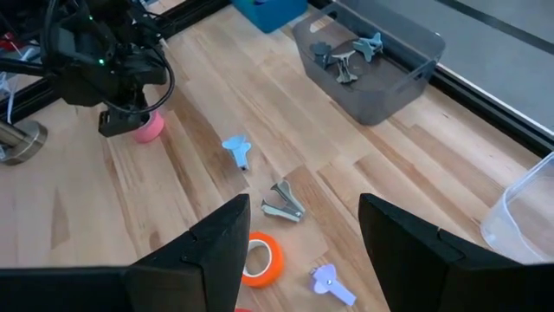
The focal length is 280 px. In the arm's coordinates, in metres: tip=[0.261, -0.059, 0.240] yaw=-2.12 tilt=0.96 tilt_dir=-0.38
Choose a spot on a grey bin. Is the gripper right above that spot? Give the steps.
Grey bin: at (391, 74)
Spot straight below the gripper: (344, 291)
Gap right in the picture ~ 0.114 m
Gap up in the picture ~ 0.324 m
Picture right, in the arm's axes = (cos(yaw), sin(yaw)) = (cos(-2.12), sin(-2.12)) = (-0.522, -0.853)
Picture up, in the arm's axes = (-sin(yaw), cos(yaw)) = (0.853, -0.522)
Move = gap right * picture right + gap up * picture up = 0.114 * (-0.522, -0.853) + 0.324 * (0.853, -0.522) = (0.217, -0.266) m
Target = tip + move = (0.261, -0.059) + (0.217, -0.266) = (0.478, -0.325) m
Distance to move = sqrt(0.217**2 + (-0.266)**2) = 0.343 m
Lined up (within 0.02 m)? 0.343 >= 0.02, so no
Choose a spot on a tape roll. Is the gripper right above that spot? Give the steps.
Tape roll: at (260, 280)
Spot straight below the gripper: (344, 291)
Gap right in the picture ~ -0.091 m
Gap up in the picture ~ 0.013 m
Picture right, in the arm's axes = (cos(yaw), sin(yaw)) = (cos(-2.12), sin(-2.12)) = (-0.522, -0.853)
Picture up, in the arm's axes = (-sin(yaw), cos(yaw)) = (0.853, -0.522)
Move = gap right * picture right + gap up * picture up = -0.091 * (-0.522, -0.853) + 0.013 * (0.853, -0.522) = (0.059, 0.071) m
Target = tip + move = (0.261, -0.059) + (0.059, 0.071) = (0.320, 0.012) m
Distance to move = sqrt(0.059**2 + 0.071**2) = 0.092 m
Lined up (within 0.02 m)? 0.092 >= 0.02, so no
